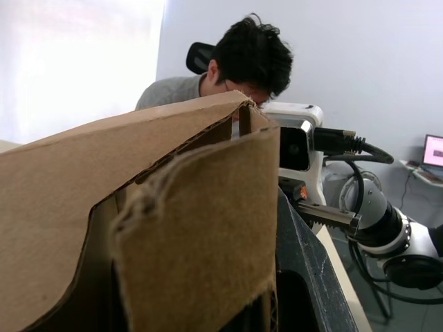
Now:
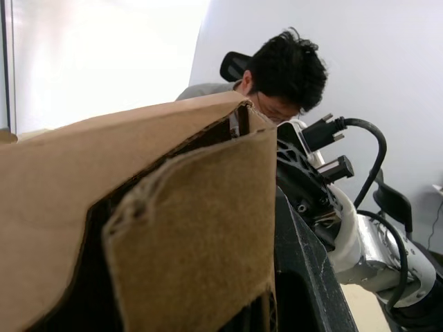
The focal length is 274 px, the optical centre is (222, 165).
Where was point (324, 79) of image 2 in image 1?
[290, 61]
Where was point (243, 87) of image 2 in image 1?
[210, 77]
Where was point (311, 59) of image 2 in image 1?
[275, 42]
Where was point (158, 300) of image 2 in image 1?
on the gripper
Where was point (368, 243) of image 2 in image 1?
hidden
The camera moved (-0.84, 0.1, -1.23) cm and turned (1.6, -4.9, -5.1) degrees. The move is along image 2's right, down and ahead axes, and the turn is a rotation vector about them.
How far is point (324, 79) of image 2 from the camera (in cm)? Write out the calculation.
Match in image 1: (290, 61)
Lens distortion: small
Corrected for the turn = (290, 61) rotated by (-1.6, 4.9, 5.1) degrees = (324, 75)
Parallax in y = 75 − 79 = -4 px, too small to triangulate
Depth by eye ≈ 75.5 cm
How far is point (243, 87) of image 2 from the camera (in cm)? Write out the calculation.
Match in image 1: (210, 77)
Lens distortion: small
Corrected for the turn = (210, 77) rotated by (-1.6, 4.9, 5.1) degrees = (241, 86)
Parallax in x = 241 − 243 = -2 px, too small to triangulate
Depth by eye ≈ 86.3 cm
